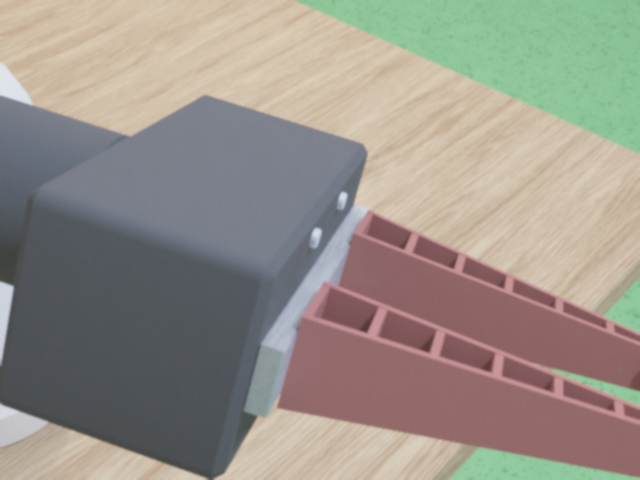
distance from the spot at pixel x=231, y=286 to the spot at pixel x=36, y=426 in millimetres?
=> 537
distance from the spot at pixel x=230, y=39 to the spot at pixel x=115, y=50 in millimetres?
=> 124
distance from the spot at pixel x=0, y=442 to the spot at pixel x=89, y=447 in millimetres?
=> 59
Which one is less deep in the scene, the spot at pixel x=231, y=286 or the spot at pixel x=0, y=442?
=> spot at pixel x=231, y=286
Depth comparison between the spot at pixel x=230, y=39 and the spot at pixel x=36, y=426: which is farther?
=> spot at pixel x=230, y=39
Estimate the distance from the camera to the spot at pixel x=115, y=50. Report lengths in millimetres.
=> 1114
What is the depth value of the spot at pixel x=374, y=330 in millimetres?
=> 247
